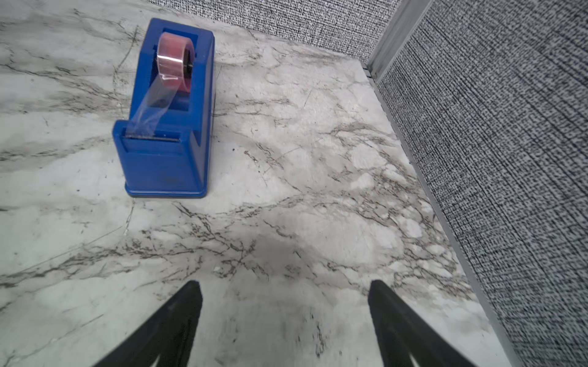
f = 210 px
1. Relative move from jaws to the blue tape dispenser at column 162, row 140?
8.2 cm to the left / 4.8 cm up / 6.7 cm forward
